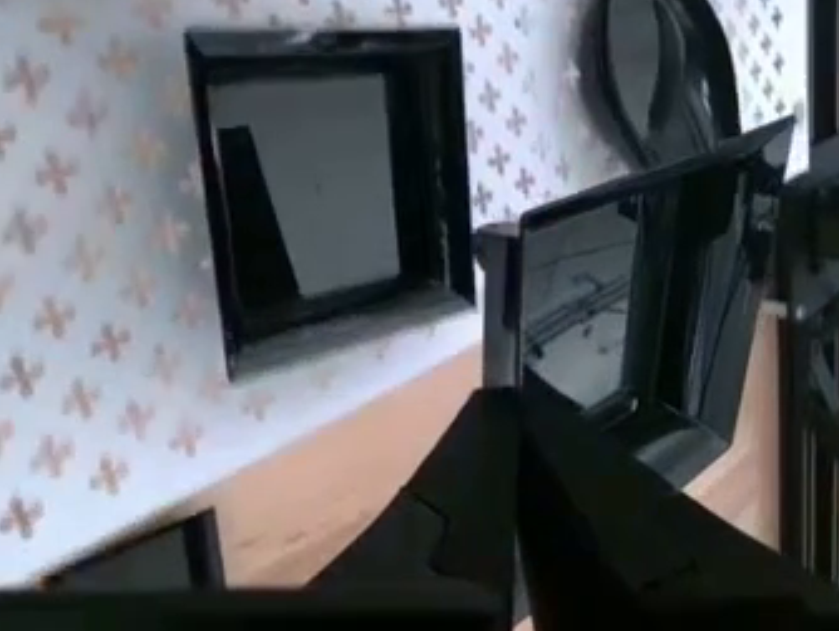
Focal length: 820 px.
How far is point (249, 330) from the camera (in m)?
0.156
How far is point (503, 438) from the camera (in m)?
0.087
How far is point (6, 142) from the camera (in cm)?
13.1
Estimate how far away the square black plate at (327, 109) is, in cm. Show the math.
Physical size ≈ 6.0 cm
Edges: (323, 33), (341, 344)
Apparent size = sqrt((341 - 323)^2 + (344 - 33)^2) = 312 px
Distance = focal length * physical size / apparent size = 820 * 6.0 / 312 = 15.8 cm
